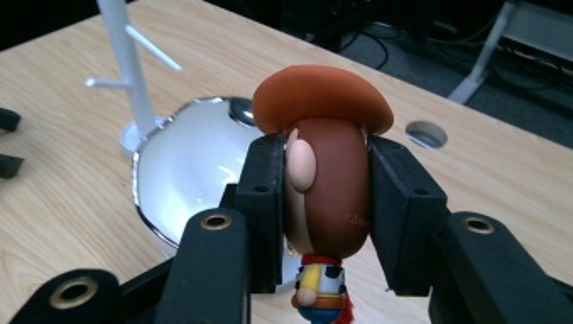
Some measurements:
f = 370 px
- Give me the depth of the small cowboy figurine seen at (321, 196). Round it.
- 0.08 metres.
- Pixel (261, 243) or pixel (102, 253): which one is farther away from the camera?
- Pixel (102, 253).
- How far from the camera would you say pixel (335, 43) is? Round it.
- 1.77 metres.
- What's the distance from my viewpoint to pixel (272, 21)? Round it.
- 1.70 metres.
- farther from camera: pixel (337, 34) or pixel (531, 218)?
- Pixel (337, 34).
- How far is pixel (450, 26) from me, looking through this camera? Round it.
- 1.91 metres.
